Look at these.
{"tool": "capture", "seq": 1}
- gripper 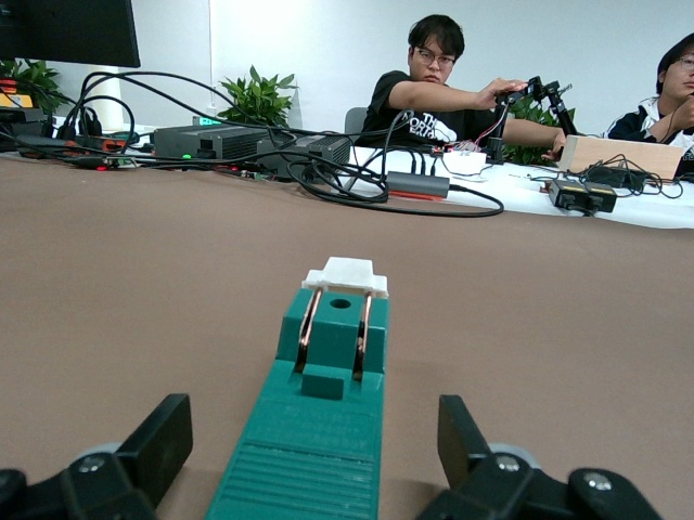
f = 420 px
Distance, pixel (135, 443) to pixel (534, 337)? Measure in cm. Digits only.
22.9

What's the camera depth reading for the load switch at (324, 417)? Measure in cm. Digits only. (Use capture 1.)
13.8

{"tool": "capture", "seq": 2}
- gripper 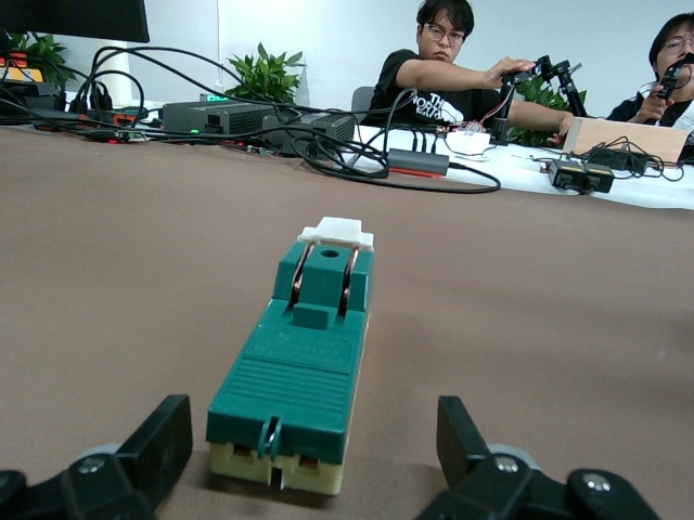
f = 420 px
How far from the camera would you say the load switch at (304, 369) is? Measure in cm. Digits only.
15.1

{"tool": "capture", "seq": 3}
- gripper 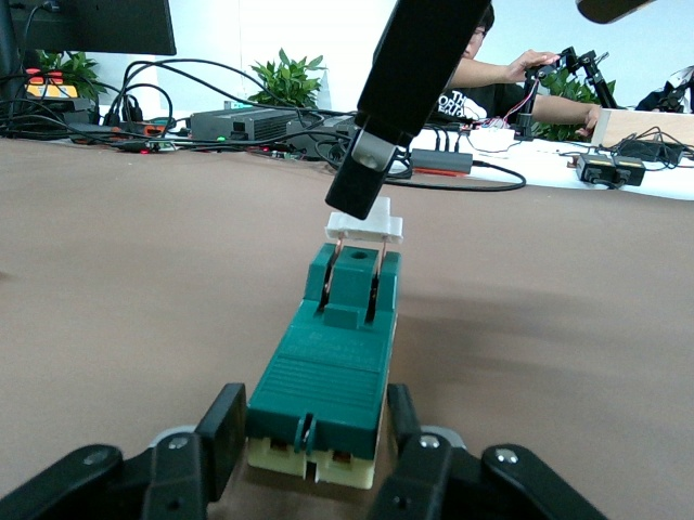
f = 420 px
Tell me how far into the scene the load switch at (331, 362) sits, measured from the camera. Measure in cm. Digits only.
15.9

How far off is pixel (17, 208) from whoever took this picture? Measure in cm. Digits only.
39.0

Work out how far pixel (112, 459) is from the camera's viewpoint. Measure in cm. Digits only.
10.6

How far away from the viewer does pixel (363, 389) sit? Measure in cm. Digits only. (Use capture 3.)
14.7

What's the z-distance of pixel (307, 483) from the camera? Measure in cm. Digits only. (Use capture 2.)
13.5

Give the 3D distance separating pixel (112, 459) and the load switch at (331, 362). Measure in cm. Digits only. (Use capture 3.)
7.6

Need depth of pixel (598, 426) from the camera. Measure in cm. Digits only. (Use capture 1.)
19.1

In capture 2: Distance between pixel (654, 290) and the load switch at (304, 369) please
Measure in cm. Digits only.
30.5

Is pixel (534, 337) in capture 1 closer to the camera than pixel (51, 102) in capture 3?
yes

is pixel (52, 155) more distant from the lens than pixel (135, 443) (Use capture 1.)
yes

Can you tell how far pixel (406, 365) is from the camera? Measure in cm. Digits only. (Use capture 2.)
20.7

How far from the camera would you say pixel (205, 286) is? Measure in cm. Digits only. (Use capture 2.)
26.0

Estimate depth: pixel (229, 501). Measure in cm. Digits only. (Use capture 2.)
13.3

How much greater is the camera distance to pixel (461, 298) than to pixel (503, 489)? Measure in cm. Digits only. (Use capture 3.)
17.8

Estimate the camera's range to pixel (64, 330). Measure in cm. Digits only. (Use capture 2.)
20.5

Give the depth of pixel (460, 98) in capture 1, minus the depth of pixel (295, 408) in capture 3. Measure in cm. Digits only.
118.5

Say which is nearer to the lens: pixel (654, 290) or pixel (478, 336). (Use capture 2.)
pixel (478, 336)

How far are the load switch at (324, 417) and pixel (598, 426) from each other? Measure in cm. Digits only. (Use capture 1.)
13.5

